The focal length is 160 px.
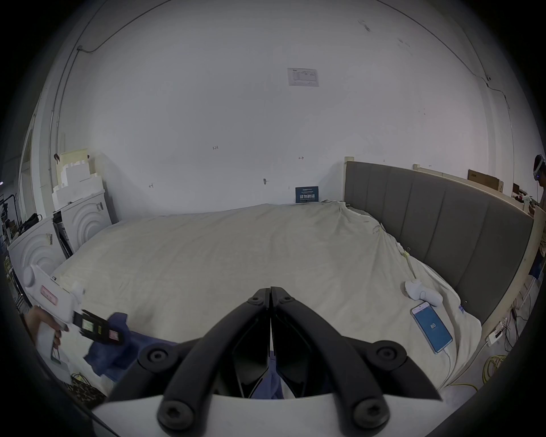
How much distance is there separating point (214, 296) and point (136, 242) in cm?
68.1

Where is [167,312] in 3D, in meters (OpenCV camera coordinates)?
(-0.292, 0.260, 0.335)

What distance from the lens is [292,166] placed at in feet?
3.713

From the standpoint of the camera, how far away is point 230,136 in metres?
1.033

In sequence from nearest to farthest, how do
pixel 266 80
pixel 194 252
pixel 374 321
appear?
pixel 374 321
pixel 194 252
pixel 266 80

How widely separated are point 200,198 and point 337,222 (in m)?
0.996

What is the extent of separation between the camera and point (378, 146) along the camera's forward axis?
1076 mm

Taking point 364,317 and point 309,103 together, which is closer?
point 364,317

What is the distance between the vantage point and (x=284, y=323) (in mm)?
73

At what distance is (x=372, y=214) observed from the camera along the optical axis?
2.447ft

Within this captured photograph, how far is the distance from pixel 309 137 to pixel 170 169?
1104 millimetres

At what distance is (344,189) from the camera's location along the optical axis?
44.02 inches

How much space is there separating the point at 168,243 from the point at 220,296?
1.566ft

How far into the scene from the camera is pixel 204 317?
0.338 meters

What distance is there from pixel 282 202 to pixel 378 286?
0.937 metres

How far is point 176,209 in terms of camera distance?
3.932ft

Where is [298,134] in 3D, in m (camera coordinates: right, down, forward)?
(0.179, -0.601, 1.048)

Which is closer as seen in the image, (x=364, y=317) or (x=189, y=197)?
(x=364, y=317)

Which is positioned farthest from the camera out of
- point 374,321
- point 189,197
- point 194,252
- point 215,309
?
point 189,197

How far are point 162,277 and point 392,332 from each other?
707 mm

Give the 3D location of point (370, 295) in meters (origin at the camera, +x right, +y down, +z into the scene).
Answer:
(0.261, 0.207, 0.355)

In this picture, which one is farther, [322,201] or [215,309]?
[322,201]

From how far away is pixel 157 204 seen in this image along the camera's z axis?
1174 millimetres
